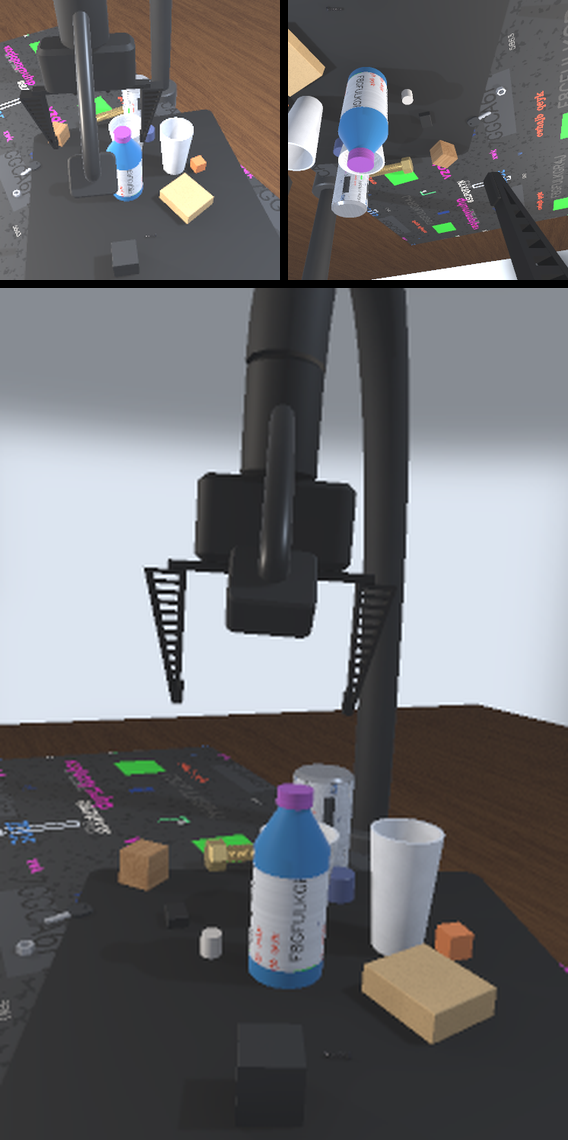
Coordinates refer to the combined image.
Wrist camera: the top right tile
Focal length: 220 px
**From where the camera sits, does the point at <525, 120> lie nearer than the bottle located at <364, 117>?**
no

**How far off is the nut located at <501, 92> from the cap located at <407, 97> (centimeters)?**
approximately 16.5 centimeters

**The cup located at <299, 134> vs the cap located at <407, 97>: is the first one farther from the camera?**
no

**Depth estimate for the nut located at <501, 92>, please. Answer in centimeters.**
approximately 40.2 centimeters

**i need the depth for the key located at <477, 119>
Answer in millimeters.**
approximately 441 millimeters

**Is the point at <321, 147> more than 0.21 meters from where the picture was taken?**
yes

